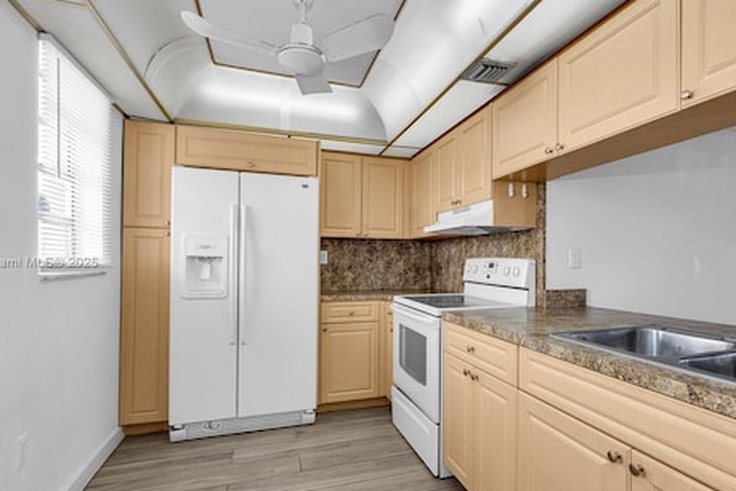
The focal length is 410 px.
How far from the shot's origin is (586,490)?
3.81 feet

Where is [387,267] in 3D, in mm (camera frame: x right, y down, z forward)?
(217, 226, 4066)

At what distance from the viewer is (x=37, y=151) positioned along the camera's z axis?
196 centimetres

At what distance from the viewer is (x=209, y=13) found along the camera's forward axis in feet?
7.67

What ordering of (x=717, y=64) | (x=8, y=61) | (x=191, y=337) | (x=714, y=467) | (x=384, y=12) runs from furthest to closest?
(x=191, y=337)
(x=384, y=12)
(x=8, y=61)
(x=717, y=64)
(x=714, y=467)

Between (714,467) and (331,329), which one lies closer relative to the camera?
(714,467)

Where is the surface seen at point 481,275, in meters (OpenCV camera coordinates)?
(0.85, 0.22, 2.92)

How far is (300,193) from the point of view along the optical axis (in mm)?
3176

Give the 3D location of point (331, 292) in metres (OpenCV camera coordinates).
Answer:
(-0.32, 0.45, 3.81)

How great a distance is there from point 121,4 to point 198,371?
2.18 meters

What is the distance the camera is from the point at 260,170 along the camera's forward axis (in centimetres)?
318

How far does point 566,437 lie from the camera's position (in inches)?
49.5

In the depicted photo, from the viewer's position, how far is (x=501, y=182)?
7.84ft

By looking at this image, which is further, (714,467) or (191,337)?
(191,337)

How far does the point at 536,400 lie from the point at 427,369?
976 mm

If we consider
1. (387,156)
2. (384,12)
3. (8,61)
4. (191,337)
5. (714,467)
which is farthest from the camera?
(387,156)

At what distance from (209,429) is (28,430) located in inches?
50.5

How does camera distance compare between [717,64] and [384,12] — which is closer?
[717,64]

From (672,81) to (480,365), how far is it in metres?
1.32

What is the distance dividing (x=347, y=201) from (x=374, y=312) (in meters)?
1.04

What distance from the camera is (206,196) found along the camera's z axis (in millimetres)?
3014

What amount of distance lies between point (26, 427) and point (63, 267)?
0.76 m

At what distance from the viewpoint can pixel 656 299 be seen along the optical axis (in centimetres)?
231
